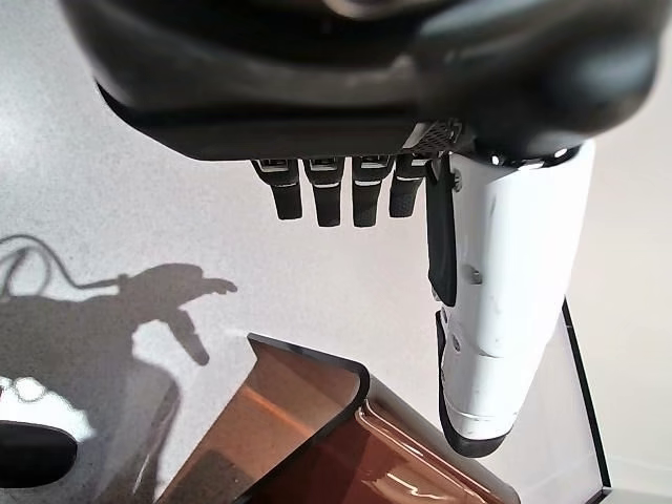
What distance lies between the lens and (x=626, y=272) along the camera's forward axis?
4.095ft

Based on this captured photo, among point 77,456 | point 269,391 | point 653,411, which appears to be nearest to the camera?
point 77,456

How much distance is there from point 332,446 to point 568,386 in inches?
58.20

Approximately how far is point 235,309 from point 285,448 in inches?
10.14

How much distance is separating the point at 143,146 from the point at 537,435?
1402 mm

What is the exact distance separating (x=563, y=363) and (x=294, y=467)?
1482mm

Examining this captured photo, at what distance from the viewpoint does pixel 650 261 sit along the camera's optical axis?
3.869ft

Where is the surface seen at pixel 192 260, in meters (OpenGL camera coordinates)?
(-0.261, -0.024, -0.576)

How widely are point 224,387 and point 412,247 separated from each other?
595 mm

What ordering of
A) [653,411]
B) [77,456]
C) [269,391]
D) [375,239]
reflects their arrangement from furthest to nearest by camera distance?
[653,411], [375,239], [269,391], [77,456]

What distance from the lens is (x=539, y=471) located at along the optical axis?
109.0cm

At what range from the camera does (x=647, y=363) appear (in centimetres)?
121.3

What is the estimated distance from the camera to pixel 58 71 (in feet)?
1.739

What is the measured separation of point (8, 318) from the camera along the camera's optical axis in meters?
0.421

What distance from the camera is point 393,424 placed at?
29.1 cm

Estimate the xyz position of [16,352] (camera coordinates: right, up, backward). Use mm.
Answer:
(-410, -131, -416)

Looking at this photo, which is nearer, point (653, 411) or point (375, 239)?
point (375, 239)

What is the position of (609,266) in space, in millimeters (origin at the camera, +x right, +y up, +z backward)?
(1023, -74, -1295)

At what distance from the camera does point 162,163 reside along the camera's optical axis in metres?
0.589

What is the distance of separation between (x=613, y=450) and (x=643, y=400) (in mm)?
260

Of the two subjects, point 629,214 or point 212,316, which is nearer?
point 212,316

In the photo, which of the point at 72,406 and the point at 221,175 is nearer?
the point at 72,406

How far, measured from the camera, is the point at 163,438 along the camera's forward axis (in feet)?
1.592
